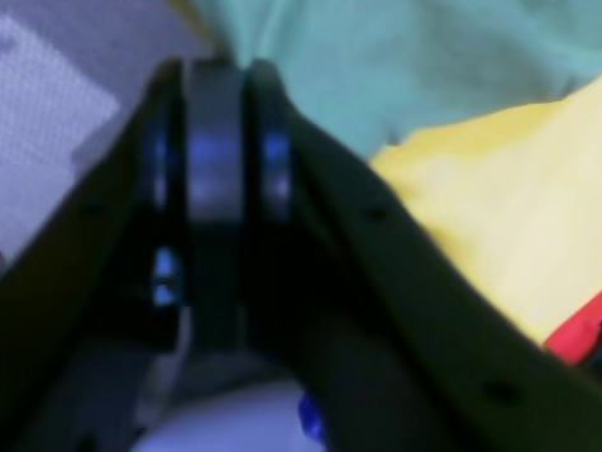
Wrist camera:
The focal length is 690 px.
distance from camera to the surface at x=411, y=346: 6.6 cm.
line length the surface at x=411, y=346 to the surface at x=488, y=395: 0.8 cm.
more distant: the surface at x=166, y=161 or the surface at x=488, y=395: The surface at x=166, y=161.
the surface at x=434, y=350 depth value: 6.5 cm.
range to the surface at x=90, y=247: 7.7 cm.
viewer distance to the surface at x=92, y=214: 8.3 cm.
